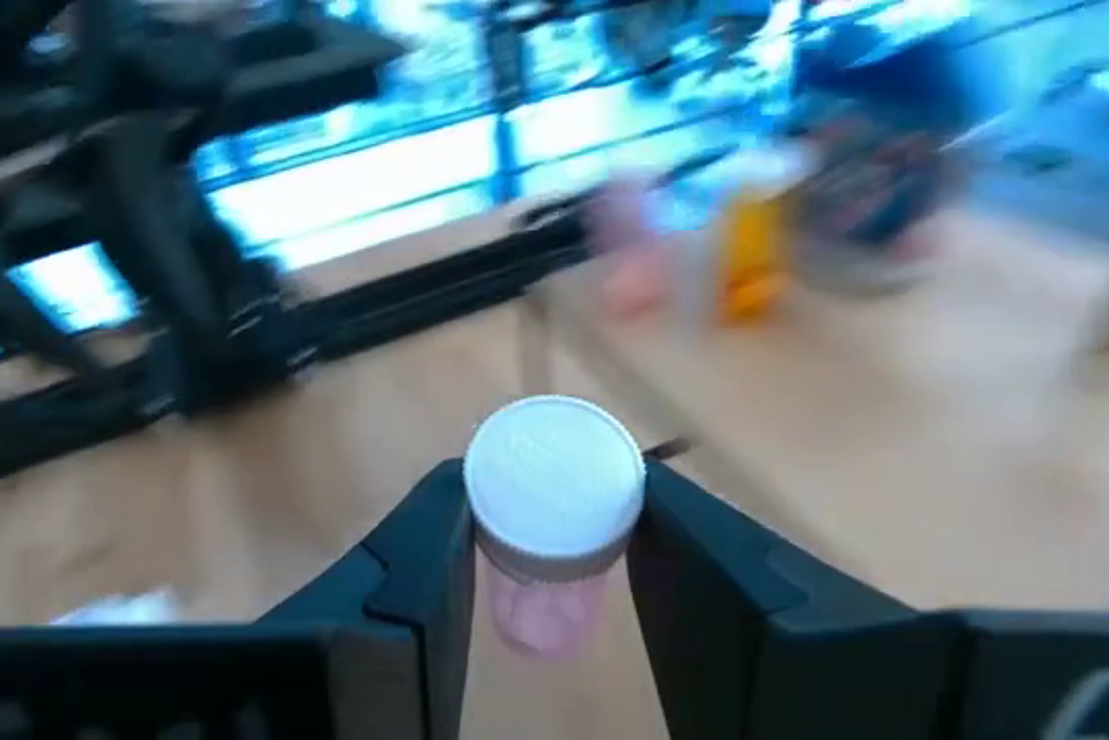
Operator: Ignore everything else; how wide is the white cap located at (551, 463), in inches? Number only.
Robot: 1.0
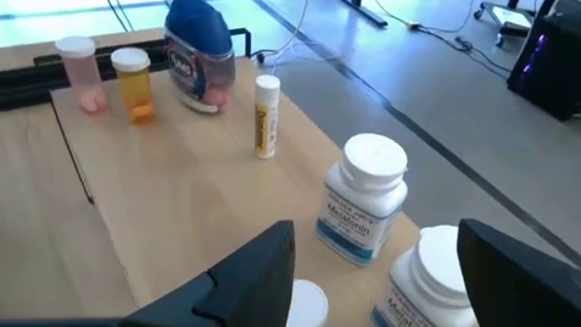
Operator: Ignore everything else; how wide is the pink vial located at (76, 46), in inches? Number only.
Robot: 0.9
